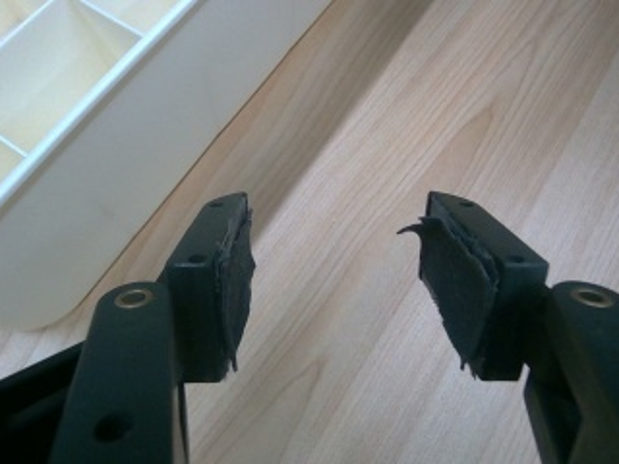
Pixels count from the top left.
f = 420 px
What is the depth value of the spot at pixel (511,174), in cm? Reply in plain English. The distance between the lens and the spot at pixel (511,174) is 18.9 centimeters.
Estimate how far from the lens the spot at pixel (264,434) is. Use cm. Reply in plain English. The camera sees the spot at pixel (264,434) at a depth of 15.1 centimeters.
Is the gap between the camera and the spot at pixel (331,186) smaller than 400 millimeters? Yep.
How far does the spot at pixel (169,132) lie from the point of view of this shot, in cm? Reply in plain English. The spot at pixel (169,132) appears at a camera distance of 14.6 centimeters.
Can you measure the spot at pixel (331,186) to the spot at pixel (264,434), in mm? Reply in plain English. The segment joining the spot at pixel (331,186) and the spot at pixel (264,434) has a length of 102 millimeters.
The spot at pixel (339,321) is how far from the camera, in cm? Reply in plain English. The spot at pixel (339,321) lies at roughly 16.5 centimeters from the camera.
